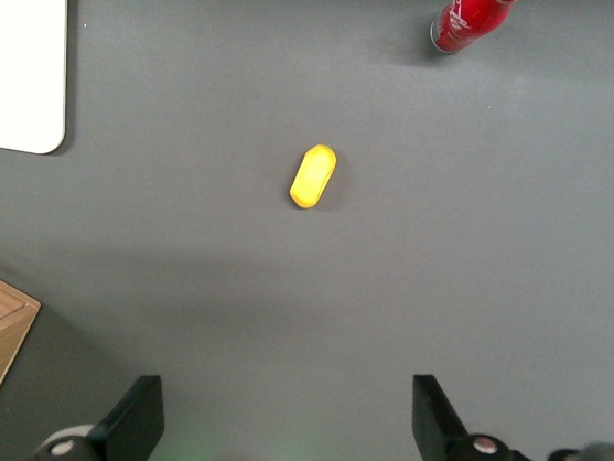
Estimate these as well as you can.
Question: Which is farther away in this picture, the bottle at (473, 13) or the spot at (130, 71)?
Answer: The spot at (130, 71) sits farther back.

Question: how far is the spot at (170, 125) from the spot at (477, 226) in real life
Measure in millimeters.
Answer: Straight line: 435 mm.

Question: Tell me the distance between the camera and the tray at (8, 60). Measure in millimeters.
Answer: Maybe 540 mm.

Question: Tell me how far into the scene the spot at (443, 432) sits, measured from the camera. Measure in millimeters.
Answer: The spot at (443, 432) sits about 102 mm away.

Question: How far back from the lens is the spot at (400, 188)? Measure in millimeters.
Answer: Close to 572 mm.

